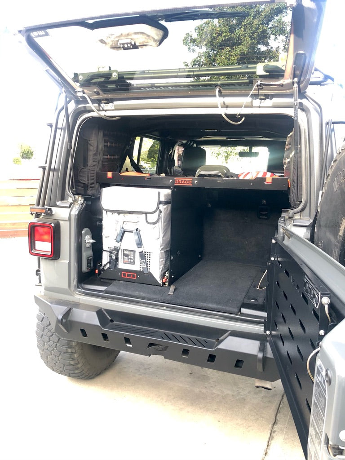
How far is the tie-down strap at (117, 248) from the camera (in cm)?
272.1
